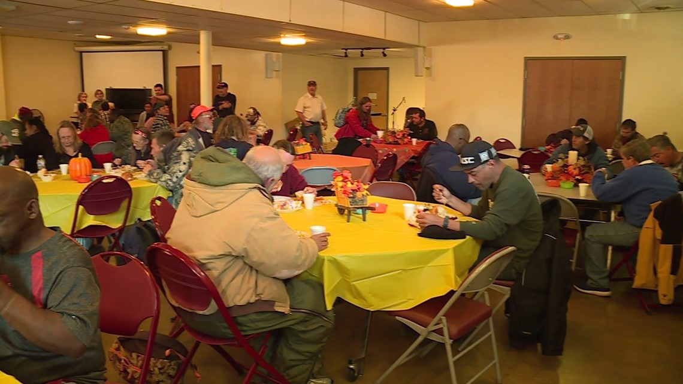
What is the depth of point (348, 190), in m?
3.596
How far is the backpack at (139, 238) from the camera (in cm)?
430.9
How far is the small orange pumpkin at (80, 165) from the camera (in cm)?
497.7
